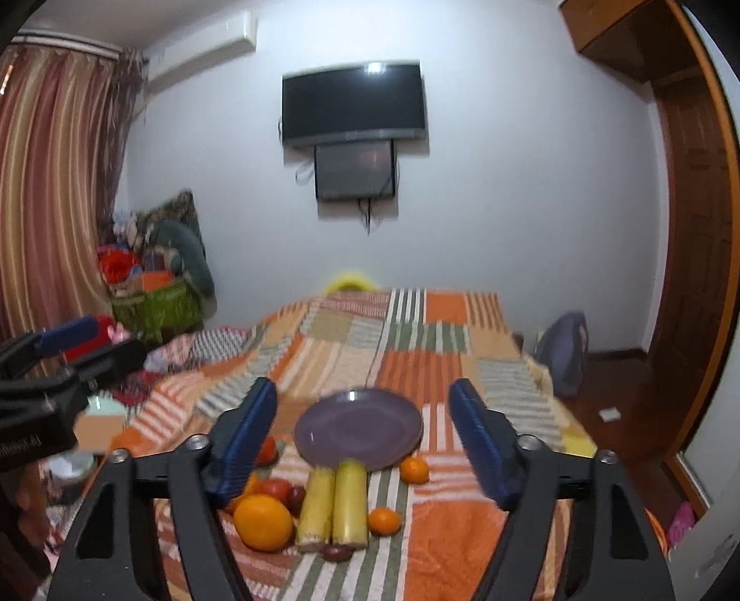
how far away is the surface at (268,156) from the camera in this shot Answer: 1.42 m
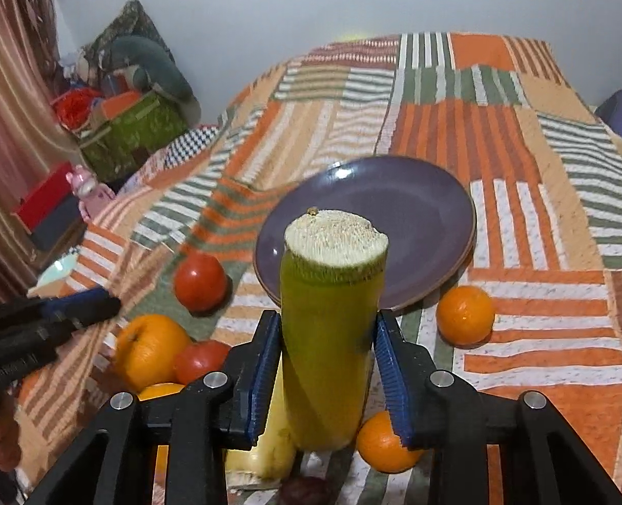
how far away is the surface at (202,152) from the camera in this shot Answer: 0.59 m
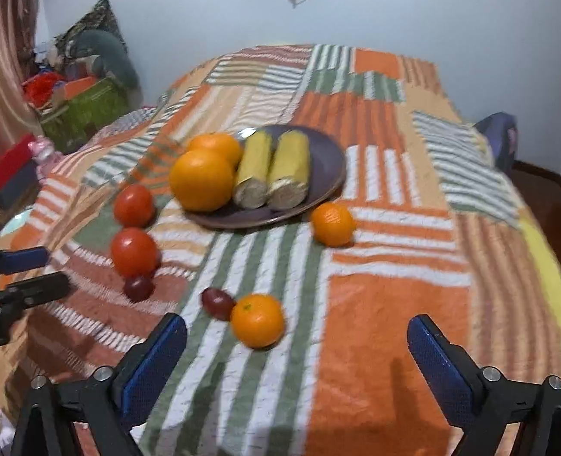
how far away is the surface at (432,302) from the camera in this shot Answer: 0.16 m
